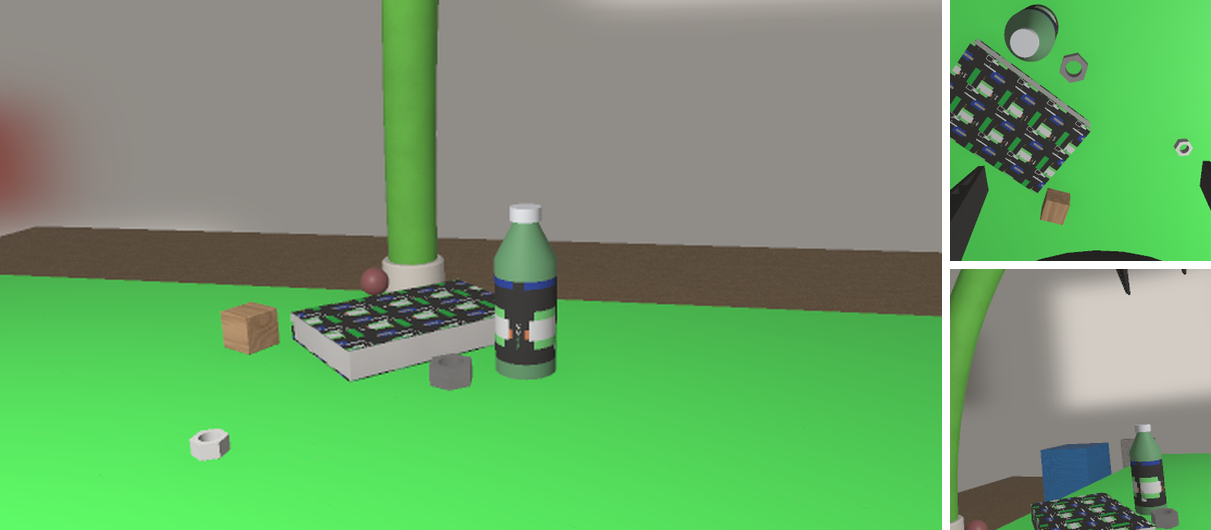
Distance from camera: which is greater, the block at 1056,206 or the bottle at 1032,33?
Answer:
The block.
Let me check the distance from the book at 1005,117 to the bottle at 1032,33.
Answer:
203 millimeters.
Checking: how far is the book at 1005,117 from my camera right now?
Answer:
568 millimeters.
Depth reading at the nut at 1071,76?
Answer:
560 millimeters.
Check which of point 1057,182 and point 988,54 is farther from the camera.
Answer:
Point 1057,182.
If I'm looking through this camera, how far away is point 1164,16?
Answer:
546 millimeters.
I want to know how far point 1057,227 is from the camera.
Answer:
686 millimeters.
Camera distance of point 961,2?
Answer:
536 millimeters.
